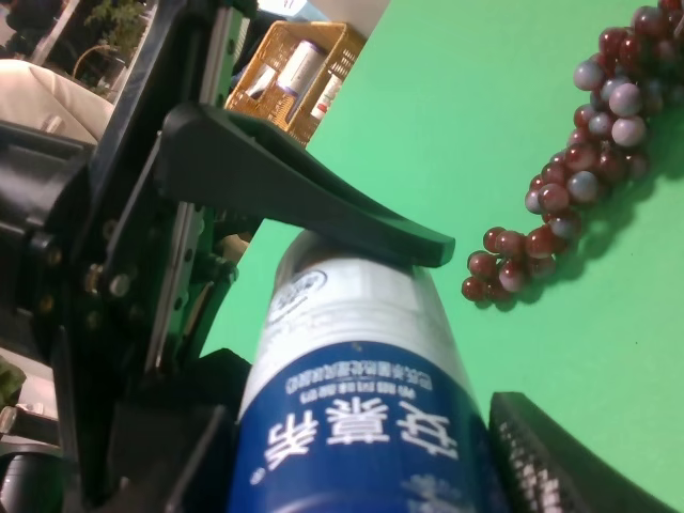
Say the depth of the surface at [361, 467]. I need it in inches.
Roughly 3.3 in.
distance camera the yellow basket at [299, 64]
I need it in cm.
Roughly 123.0 cm.
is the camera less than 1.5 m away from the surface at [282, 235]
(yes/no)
Yes.
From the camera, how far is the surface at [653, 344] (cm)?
Roughly 35.6 cm.
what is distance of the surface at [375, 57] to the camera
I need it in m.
Roughly 0.719 m.
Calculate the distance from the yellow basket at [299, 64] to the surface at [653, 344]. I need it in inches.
Roughly 39.4 in.
